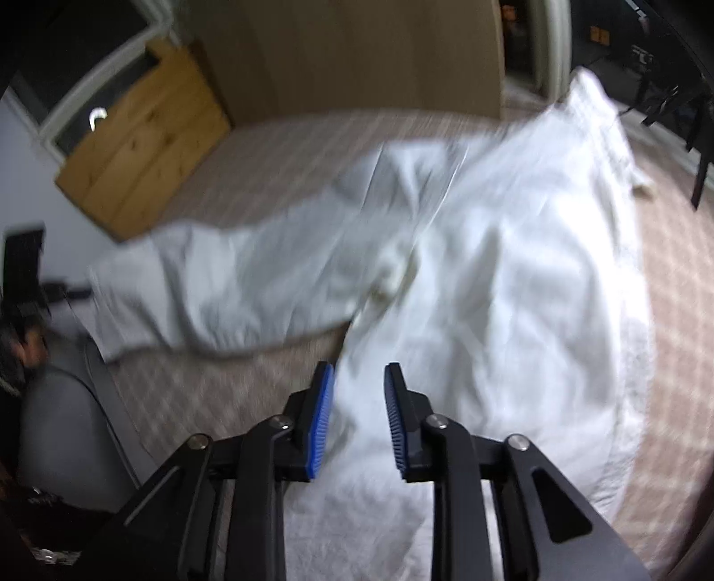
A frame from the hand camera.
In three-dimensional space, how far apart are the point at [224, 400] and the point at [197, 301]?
Straight-line distance, the point at [224, 400] to the point at [197, 301]: 11.1 cm.
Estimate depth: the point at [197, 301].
The z-distance from the camera to the point at [197, 301] is 26.1 cm.
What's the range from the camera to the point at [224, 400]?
From the lens, the point at [224, 400] is about 22.2 cm away.
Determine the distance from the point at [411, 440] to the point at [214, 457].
The distance separating the point at [411, 440] and the point at [214, 457] is roughly 5.7 cm.
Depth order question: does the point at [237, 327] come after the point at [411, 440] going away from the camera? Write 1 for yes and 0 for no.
1
